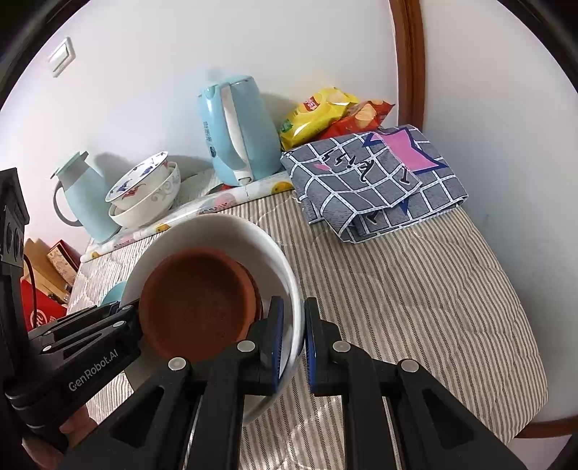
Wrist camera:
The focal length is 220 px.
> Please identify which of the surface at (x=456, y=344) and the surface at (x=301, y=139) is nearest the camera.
the surface at (x=456, y=344)
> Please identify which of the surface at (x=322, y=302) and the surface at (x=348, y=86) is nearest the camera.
the surface at (x=322, y=302)
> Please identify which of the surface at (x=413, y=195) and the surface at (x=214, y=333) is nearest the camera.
the surface at (x=214, y=333)
